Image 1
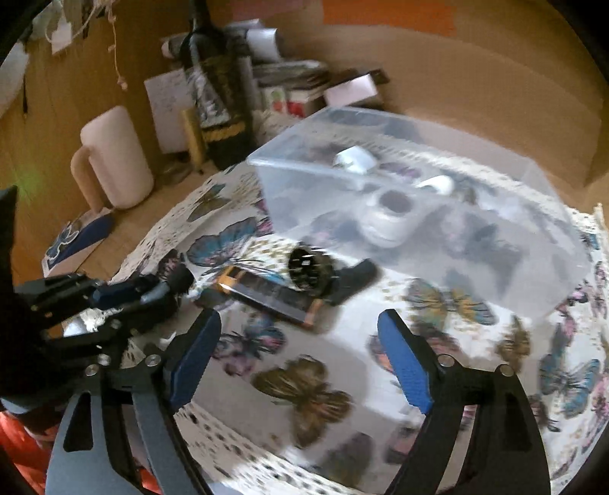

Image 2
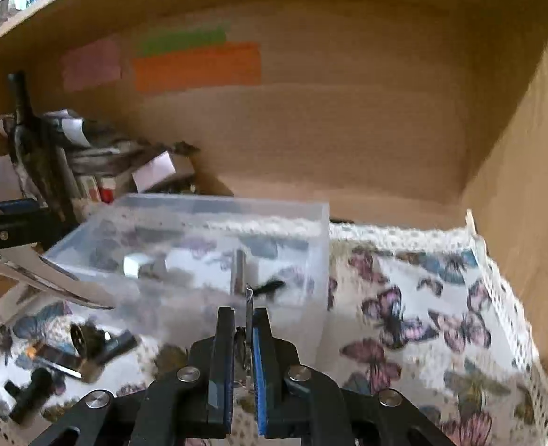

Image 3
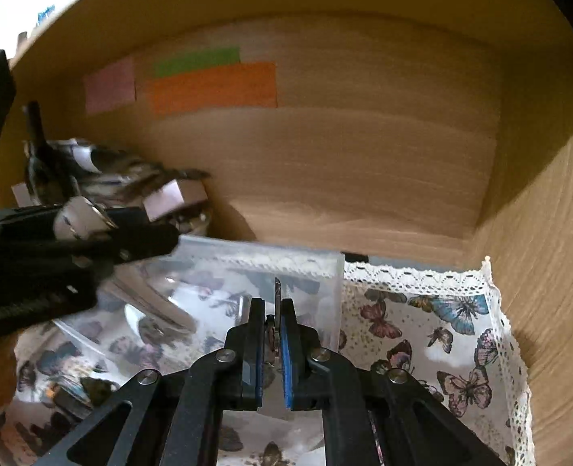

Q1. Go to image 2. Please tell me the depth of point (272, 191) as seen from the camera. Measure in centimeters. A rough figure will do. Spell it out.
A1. Forty-six centimetres

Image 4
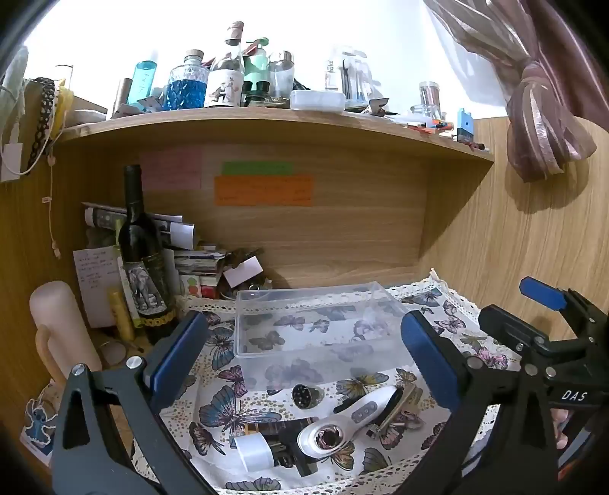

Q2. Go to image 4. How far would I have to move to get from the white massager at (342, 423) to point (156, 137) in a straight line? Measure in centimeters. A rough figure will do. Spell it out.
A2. Forty-six centimetres

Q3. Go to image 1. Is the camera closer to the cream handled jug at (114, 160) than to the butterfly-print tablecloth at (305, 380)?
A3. No

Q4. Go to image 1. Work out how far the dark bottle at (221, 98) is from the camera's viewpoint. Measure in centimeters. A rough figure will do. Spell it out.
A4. Twenty-four centimetres

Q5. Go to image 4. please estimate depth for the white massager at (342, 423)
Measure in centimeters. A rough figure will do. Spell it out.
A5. Nineteen centimetres

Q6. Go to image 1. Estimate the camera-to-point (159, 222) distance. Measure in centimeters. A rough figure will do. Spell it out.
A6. Twenty-four centimetres

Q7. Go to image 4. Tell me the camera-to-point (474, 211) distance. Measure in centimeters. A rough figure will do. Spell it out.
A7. Forty centimetres

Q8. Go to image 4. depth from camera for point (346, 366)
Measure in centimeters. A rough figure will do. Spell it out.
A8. Twenty-eight centimetres

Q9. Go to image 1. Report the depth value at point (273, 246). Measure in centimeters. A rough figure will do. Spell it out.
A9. Nineteen centimetres

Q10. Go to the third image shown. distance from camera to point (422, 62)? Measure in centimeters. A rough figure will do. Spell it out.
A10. Twenty-two centimetres

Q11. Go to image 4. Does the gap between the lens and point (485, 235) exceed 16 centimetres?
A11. Yes

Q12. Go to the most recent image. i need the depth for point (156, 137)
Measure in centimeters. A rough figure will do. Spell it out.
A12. Twenty-nine centimetres

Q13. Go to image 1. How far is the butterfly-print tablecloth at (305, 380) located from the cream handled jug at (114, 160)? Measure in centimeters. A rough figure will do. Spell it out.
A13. Thirty-four centimetres

